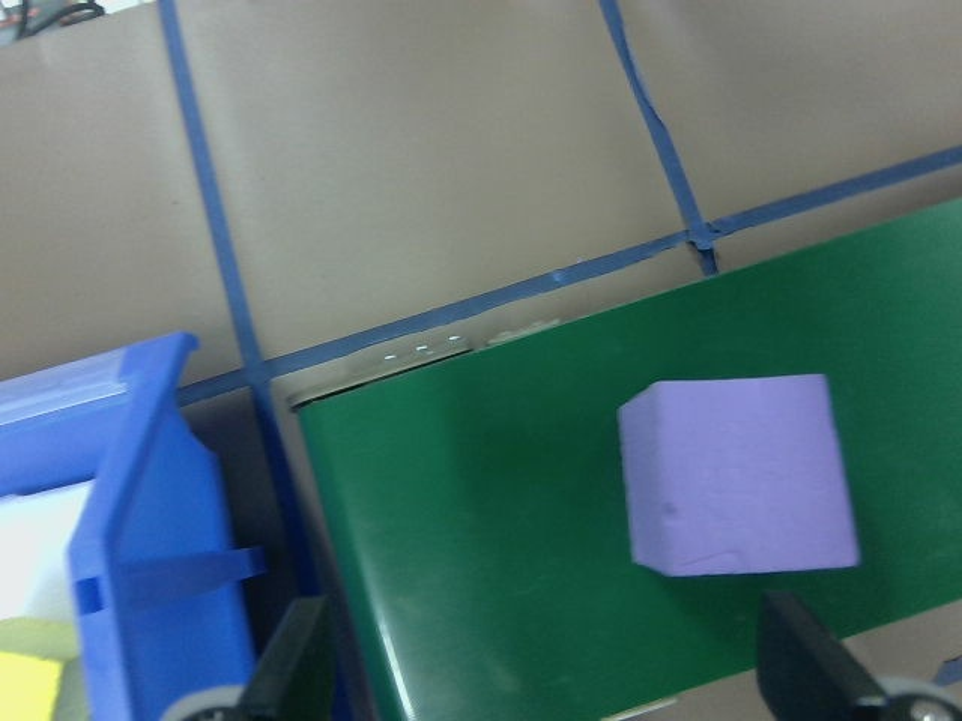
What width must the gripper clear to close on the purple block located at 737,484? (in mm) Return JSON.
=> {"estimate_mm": 75}
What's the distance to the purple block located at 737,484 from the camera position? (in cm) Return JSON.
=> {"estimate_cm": 23.6}
